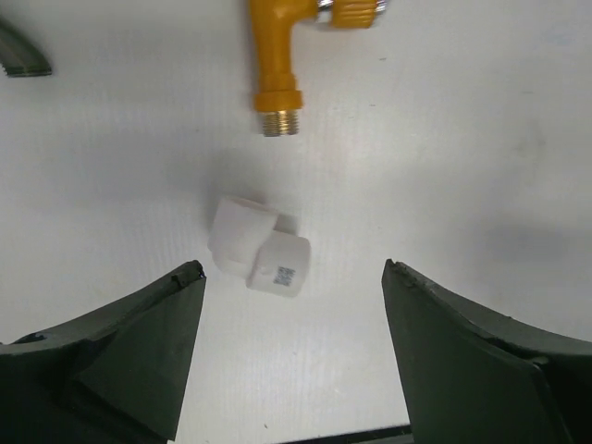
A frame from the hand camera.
Along the optical axis, what's the offset from point <265, 34> to point <365, 370>?
Options: 9.9 cm | 14.7 cm
9.9 cm

Of point <95, 54> and point <481, 81>, which sits deeper in the scene?
Options: point <95, 54> | point <481, 81>
point <481, 81>

Give me the range from the camera to point <404, 357>.
Options: 12.1 cm | 38.3 cm | 21.5 cm
12.1 cm

Looking at this photo, would you say point <475, 404> is nearer to the camera than point <172, 80>?
Options: Yes | No
Yes

Compute the norm of the vector from point <95, 54> to point <172, 80>.
Options: 2.0 cm | 7.7 cm | 3.9 cm
3.9 cm

